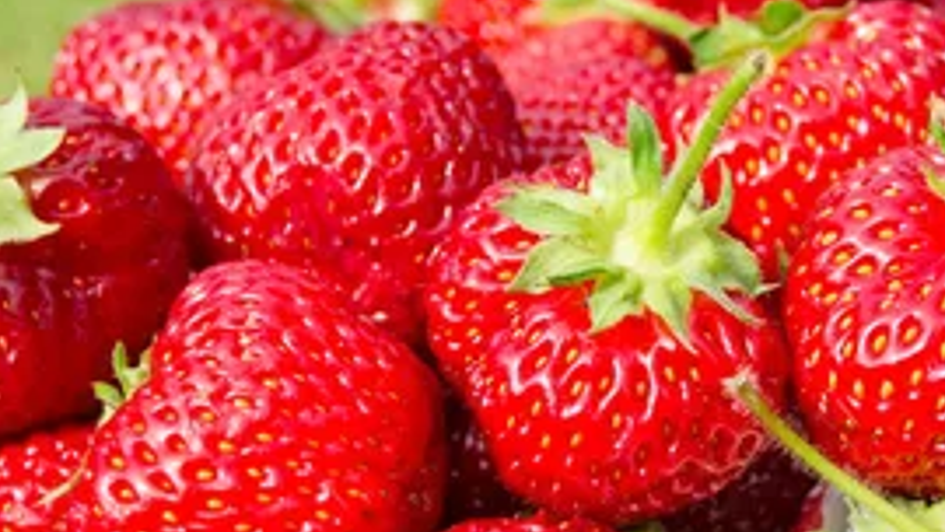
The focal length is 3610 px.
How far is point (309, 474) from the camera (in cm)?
33.8
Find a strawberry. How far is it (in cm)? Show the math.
Pixel: (607, 327)
Edges: (603, 519), (635, 113)
Apparent size = √((635 − 603)² + (519 − 113)²) = 407 px
Actual size ≈ 3.8 cm
Distance = focal length × actual size ÷ apparent size = 3610 × 3.8 ÷ 407 = 33.7 cm
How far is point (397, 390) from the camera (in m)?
0.35
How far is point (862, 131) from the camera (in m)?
0.37
